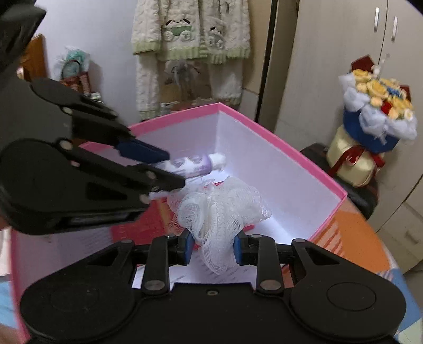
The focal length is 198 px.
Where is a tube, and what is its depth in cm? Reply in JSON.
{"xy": [195, 164], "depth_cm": 18.1}
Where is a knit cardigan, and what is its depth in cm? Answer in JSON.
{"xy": [190, 34], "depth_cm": 64.1}
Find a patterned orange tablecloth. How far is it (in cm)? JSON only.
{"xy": [352, 238], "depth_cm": 25.0}
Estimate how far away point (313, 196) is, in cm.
18.7
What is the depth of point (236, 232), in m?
0.117
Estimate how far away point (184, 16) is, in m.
0.577
